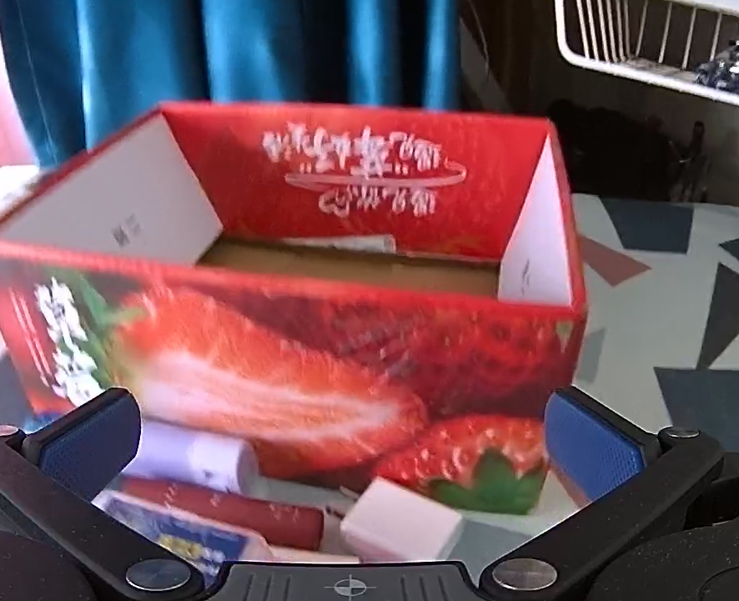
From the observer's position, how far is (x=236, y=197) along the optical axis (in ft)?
1.584

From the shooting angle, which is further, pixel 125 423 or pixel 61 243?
pixel 61 243

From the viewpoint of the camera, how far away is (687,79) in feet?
1.571

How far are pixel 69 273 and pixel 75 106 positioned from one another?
480 millimetres

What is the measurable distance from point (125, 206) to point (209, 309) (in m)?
0.185

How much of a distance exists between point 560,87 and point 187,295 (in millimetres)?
897

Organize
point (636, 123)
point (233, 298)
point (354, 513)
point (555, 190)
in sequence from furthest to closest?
point (636, 123) > point (555, 190) > point (354, 513) > point (233, 298)

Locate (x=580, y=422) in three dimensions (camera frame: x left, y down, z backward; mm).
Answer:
(-41, 24, -114)

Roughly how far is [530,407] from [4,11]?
2.066ft

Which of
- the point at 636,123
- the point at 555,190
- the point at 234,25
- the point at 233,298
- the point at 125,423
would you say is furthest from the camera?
the point at 636,123

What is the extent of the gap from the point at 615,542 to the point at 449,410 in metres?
0.201

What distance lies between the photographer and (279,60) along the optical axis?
0.567 meters

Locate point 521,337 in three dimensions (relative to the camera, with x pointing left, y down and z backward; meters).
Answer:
(-0.058, 0.015, -0.235)

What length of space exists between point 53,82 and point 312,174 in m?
0.387

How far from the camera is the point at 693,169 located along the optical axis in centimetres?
84.1

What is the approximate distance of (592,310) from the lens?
0.443 meters

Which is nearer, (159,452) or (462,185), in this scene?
(159,452)

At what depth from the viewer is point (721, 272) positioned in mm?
477

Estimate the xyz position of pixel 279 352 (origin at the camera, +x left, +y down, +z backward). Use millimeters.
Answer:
(39, 23, -265)

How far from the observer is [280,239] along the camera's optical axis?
494 millimetres

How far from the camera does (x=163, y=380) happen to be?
0.963ft

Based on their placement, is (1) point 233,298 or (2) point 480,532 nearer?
(1) point 233,298

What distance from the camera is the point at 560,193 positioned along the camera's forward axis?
0.319 meters
